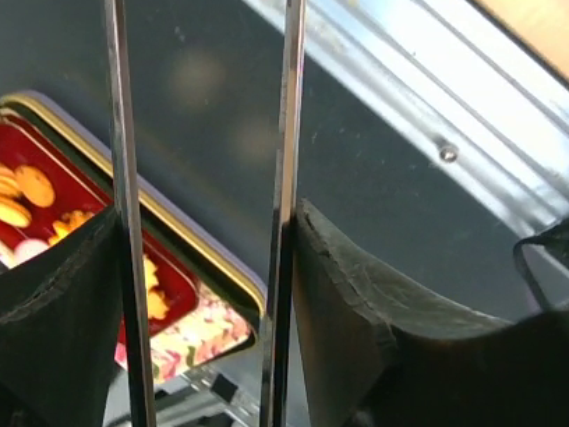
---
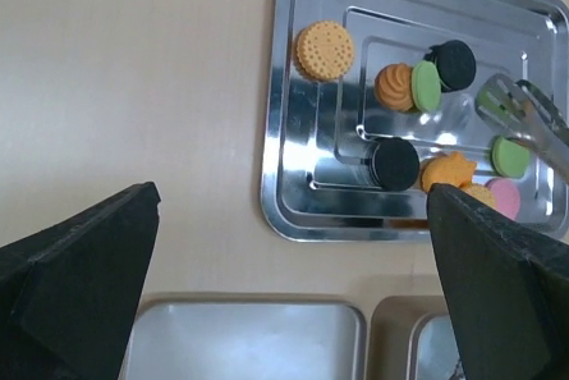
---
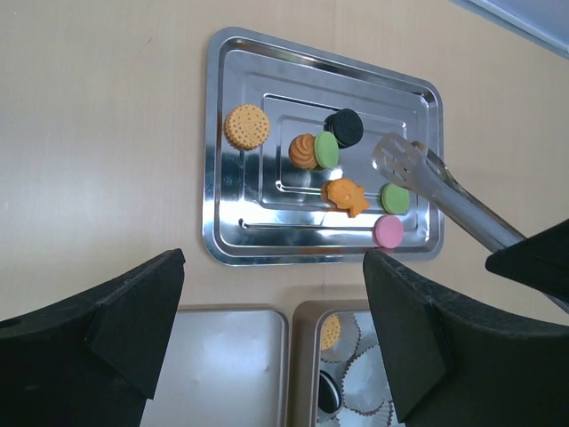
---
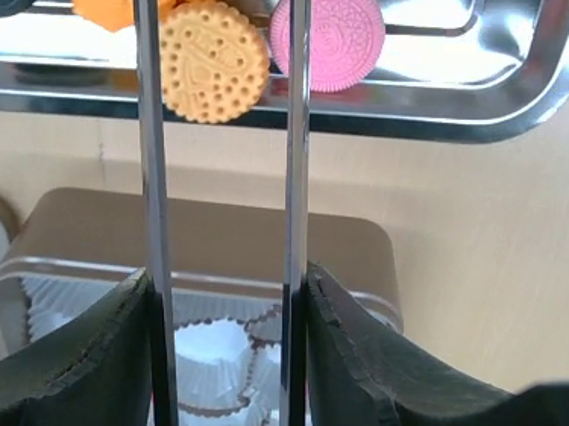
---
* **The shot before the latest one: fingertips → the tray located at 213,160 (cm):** 23.7
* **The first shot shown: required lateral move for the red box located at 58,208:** left
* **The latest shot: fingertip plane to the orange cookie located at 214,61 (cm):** 10.6
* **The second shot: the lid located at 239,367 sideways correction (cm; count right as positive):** -4.6
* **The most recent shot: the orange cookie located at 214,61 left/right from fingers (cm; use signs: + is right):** -0.8
